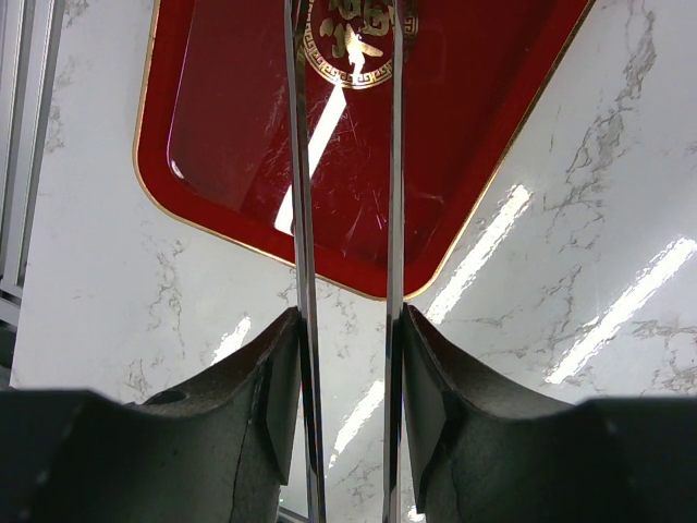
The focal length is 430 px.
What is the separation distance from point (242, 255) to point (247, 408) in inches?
7.62

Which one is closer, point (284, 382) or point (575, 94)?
point (284, 382)

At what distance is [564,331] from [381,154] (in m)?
0.151

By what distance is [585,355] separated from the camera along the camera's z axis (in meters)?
0.257

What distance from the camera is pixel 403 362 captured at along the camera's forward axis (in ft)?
0.421

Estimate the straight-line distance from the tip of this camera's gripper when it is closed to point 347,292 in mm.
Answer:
109

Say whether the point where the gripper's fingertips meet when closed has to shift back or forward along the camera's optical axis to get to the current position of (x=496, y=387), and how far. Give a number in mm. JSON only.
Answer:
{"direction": "back", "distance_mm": 70}

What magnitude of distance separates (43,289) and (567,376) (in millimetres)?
350

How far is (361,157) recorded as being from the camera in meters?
0.219

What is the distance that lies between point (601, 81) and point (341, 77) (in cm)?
12.0

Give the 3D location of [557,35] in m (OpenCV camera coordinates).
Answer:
(0.086, -0.097, 0.180)

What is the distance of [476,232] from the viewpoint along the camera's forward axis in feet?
0.760

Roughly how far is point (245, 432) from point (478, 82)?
185 millimetres

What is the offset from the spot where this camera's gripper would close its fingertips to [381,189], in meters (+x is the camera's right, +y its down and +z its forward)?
(0.016, -0.058, 0.076)

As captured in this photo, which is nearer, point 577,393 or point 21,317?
point 577,393

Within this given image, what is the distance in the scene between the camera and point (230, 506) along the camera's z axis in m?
0.068

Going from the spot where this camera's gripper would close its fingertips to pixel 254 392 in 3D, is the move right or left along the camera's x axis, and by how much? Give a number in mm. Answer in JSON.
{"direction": "left", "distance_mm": 17}

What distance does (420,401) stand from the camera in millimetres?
98

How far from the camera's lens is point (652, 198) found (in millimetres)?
212

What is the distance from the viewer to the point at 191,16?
0.197 meters

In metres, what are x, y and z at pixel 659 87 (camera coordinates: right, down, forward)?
(0.138, -0.079, 0.191)

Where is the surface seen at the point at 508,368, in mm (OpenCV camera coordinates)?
(97, 67, 268)

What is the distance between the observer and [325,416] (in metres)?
0.307

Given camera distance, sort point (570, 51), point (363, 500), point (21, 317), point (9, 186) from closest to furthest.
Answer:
point (570, 51) → point (9, 186) → point (21, 317) → point (363, 500)

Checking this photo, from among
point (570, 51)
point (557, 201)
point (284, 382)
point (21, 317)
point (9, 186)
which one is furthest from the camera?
point (21, 317)

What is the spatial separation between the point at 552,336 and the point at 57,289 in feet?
1.055

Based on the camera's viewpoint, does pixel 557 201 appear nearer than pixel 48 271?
Yes
